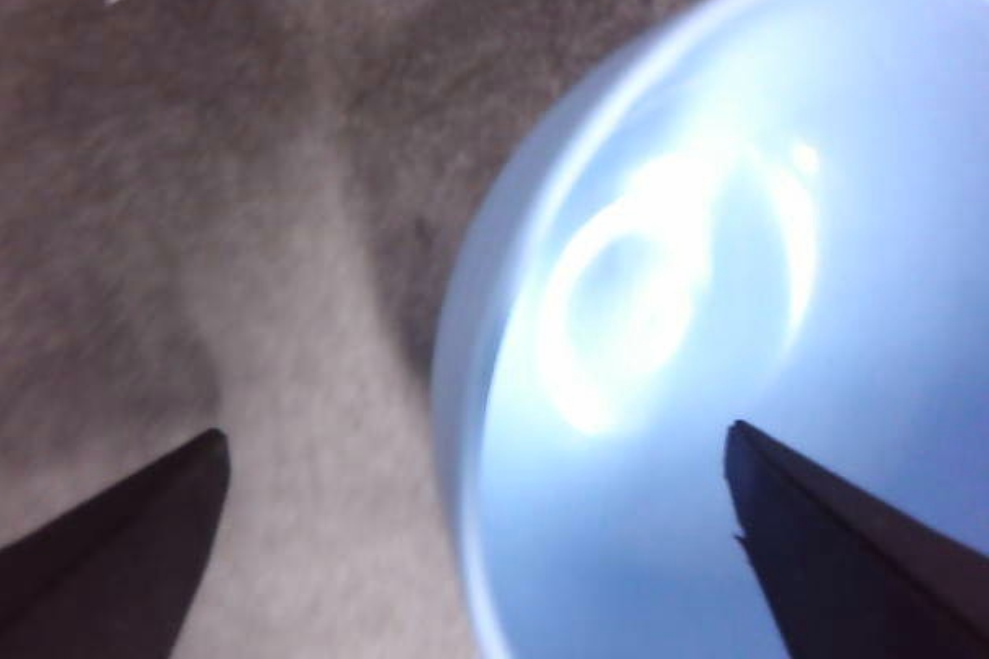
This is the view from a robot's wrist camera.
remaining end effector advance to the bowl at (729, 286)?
Approximately 46 mm.

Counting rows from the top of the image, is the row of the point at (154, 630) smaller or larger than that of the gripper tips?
The row number is larger for the point at (154, 630).

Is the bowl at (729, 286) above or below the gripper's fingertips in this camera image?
In the camera image, the bowl at (729, 286) is above the gripper's fingertips.

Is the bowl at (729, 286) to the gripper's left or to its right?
Right, judging by the image.

